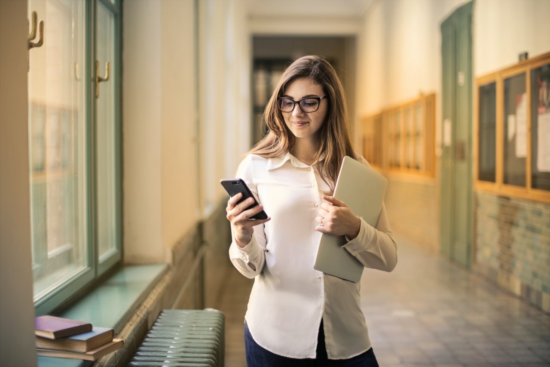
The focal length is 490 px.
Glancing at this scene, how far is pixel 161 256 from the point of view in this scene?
2.79m

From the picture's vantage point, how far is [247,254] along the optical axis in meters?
1.65

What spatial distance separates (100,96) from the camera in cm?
245

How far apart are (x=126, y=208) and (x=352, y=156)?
1469mm

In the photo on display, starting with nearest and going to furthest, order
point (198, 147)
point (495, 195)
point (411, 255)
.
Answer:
point (198, 147), point (495, 195), point (411, 255)

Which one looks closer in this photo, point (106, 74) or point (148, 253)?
point (106, 74)

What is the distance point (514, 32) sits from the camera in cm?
546

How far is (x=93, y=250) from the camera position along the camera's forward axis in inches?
88.8

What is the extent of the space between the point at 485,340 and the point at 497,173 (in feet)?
7.91

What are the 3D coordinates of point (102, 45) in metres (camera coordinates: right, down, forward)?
(-0.87, -0.70, 2.46)

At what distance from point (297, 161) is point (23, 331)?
1.02 meters

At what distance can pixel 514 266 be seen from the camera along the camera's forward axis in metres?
5.44

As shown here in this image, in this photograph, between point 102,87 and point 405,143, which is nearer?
point 102,87

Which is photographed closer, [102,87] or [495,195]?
[102,87]

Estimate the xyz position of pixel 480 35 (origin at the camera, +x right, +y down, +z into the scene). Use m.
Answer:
(2.70, -1.94, 6.41)

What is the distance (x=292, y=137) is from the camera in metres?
1.84

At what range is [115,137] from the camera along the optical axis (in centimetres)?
262

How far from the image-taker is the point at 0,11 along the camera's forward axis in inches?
41.7

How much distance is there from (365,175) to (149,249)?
61.0 inches

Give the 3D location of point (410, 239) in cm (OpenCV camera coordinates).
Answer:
(266, 109, 953)

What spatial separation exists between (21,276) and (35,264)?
0.73 m

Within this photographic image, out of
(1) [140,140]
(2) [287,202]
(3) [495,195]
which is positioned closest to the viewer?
(2) [287,202]

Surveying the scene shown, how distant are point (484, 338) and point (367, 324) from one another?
98 cm
